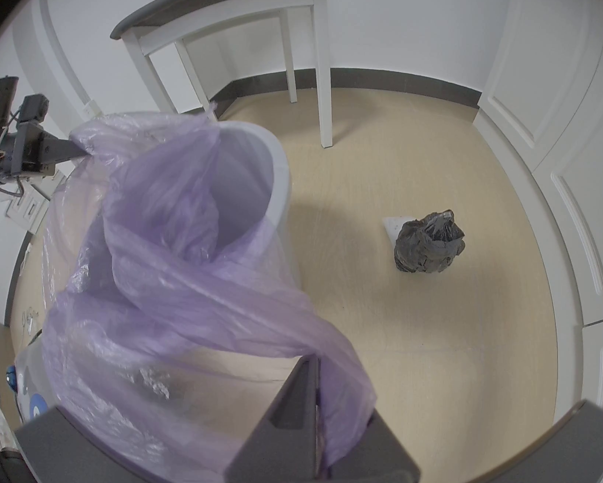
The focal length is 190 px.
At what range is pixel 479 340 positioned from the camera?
0.23 m

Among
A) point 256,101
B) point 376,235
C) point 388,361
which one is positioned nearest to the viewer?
point 388,361

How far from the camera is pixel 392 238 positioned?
12.81 inches

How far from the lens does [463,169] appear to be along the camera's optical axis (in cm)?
41.7

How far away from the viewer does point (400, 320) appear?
0.901ft

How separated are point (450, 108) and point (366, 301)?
929 mm

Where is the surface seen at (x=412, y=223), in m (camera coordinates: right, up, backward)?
(0.136, 0.024, -0.215)

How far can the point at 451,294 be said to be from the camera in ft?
0.91

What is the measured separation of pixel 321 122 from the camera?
0.45 metres

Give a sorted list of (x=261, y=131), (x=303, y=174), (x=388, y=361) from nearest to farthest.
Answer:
(x=261, y=131), (x=388, y=361), (x=303, y=174)

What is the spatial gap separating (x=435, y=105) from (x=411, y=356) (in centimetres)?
95.2

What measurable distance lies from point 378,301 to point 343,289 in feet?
0.21

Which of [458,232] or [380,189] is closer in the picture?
[458,232]

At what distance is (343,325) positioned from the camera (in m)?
0.29

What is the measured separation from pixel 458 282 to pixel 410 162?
33.2 centimetres

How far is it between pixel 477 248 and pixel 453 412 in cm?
32.2

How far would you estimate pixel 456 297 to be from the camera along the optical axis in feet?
0.90

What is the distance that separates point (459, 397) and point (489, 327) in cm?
13.8

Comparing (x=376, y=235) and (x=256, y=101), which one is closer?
(x=376, y=235)

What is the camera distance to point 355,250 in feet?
1.14

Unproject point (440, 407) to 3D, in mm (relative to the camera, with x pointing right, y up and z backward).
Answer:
(220, -265, -191)

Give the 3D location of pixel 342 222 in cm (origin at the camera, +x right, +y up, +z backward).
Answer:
(8.3, 4.0, -38.3)

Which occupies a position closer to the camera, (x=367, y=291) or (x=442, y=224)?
(x=442, y=224)
